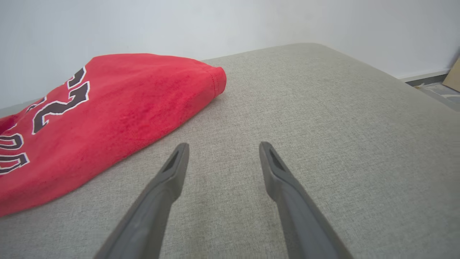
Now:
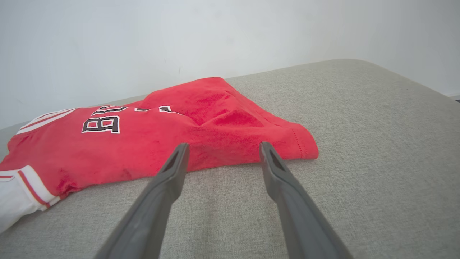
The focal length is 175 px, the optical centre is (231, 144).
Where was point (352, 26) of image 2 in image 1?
[310, 12]
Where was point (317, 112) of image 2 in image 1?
[266, 87]
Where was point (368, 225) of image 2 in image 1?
[294, 172]
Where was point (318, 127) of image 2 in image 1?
[265, 99]
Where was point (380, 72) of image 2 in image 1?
[329, 53]
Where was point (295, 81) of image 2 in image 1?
[252, 62]
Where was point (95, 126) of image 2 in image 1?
moved
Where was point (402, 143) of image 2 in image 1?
[333, 108]
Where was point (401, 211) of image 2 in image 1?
[324, 160]
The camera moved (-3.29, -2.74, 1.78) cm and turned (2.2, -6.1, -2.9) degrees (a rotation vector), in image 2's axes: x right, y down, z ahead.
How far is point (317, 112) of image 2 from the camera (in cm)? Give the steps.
In image 1: (266, 87)
Lens distortion: small
Without the rotation = (266, 87) rotated by (-2.2, 6.1, 2.9) degrees = (288, 95)
Parallax in x = 288 - 317 = -29 px
Pixels from centre = 288 - 231 = 57 px
Depth = (focal length * move right - pixels from centre * move ahead) / parallax = (175 * (-3.29) - 57 * 1.78) / (-29) = (-575.75 - 101.46) / (-29) = -677.21 / (-29) = 23.4 cm
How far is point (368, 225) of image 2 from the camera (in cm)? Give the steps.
In image 1: (294, 172)
Lens distortion: small
Without the rotation = (294, 172) rotated by (-2.2, 6.1, 2.9) degrees = (315, 184)
Parallax in x = 315 - 368 = -53 px
Pixels from centre = 315 - 231 = 84 px
Depth = (focal length * move right - pixels from centre * move ahead) / parallax = (175 * (-3.29) - 84 * 1.78) / (-53) = (-575.75 - 149.52) / (-53) = -725.27 / (-53) = 13.7 cm
